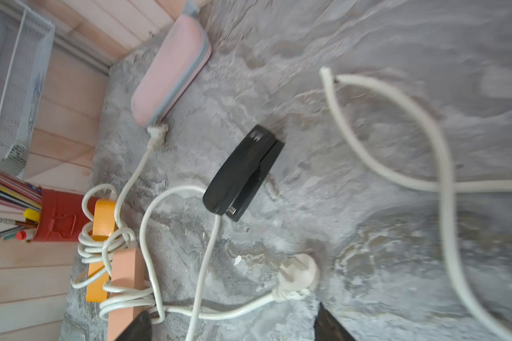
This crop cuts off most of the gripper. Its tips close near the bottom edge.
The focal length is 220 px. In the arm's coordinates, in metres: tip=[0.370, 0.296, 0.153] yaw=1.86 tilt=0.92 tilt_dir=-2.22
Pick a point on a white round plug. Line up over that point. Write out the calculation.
White round plug: pixel (298, 272)
Where the gripper would land: (327, 288)
Error right in the image ≈ -0.020 m
Error up in the image ≈ 0.011 m
Image right, in the arm's axes = (cos(yaw), sin(yaw)) = (cos(1.86), sin(1.86)) = (-0.285, 0.958)
Image up, in the arm's axes = (-sin(yaw), cos(yaw)) = (-0.958, -0.285)
Move = error right × image right + error up × image up = -0.020 × (-0.285, 0.958) + 0.011 × (-0.958, -0.285) = (-0.005, -0.022) m
New position = tip + move = (0.370, 0.296) + (-0.005, -0.022) = (0.365, 0.274) m
Length of the move = √((-0.005)² + (-0.022)²) = 0.023 m
Lined up already (within 0.02 m)? 0.023 ≥ 0.02, so no
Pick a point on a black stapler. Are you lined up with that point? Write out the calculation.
Black stapler: pixel (245, 172)
Where the gripper would land: (327, 288)
Error right in the image ≈ -0.061 m
Error up in the image ≈ 0.101 m
Image right, in the arm's axes = (cos(yaw), sin(yaw)) = (cos(1.86), sin(1.86)) = (-0.285, 0.958)
Image up, in the arm's axes = (-sin(yaw), cos(yaw)) = (-0.958, -0.285)
Move = error right × image right + error up × image up = -0.061 × (-0.285, 0.958) + 0.101 × (-0.958, -0.285) = (-0.079, -0.087) m
New position = tip + move = (0.370, 0.296) + (-0.079, -0.087) = (0.291, 0.209) m
Length of the move = √((-0.079)² + (-0.087)²) = 0.118 m
Lined up (within 0.02 m)? 0.118 ≥ 0.02, so no
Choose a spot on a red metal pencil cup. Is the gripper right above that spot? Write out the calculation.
Red metal pencil cup: pixel (59, 217)
Where the gripper would land: (327, 288)
Error right in the image ≈ -0.417 m
Error up in the image ≈ 0.081 m
Image right, in the arm's axes = (cos(yaw), sin(yaw)) = (cos(1.86), sin(1.86)) = (-0.285, 0.958)
Image up, in the arm's axes = (-sin(yaw), cos(yaw)) = (-0.958, -0.285)
Move = error right × image right + error up × image up = -0.417 × (-0.285, 0.958) + 0.081 × (-0.958, -0.285) = (0.041, -0.423) m
New position = tip + move = (0.370, 0.296) + (0.041, -0.423) = (0.411, -0.127) m
Length of the move = √(0.041² + (-0.423)²) = 0.425 m
Lined up (within 0.02 m)? 0.425 ≥ 0.02, so no
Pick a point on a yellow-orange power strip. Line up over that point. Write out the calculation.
Yellow-orange power strip: pixel (104, 211)
Where the gripper would land: (327, 288)
Error right in the image ≈ -0.308 m
Error up in the image ≈ 0.084 m
Image right, in the arm's axes = (cos(yaw), sin(yaw)) = (cos(1.86), sin(1.86)) = (-0.285, 0.958)
Image up, in the arm's axes = (-sin(yaw), cos(yaw)) = (-0.958, -0.285)
Move = error right × image right + error up × image up = -0.308 × (-0.285, 0.958) + 0.084 × (-0.958, -0.285) = (0.007, -0.319) m
New position = tip + move = (0.370, 0.296) + (0.007, -0.319) = (0.377, -0.023) m
Length of the move = √(0.007² + (-0.319)²) = 0.319 m
Lined up already (within 0.02 m)? 0.319 ≥ 0.02, so no
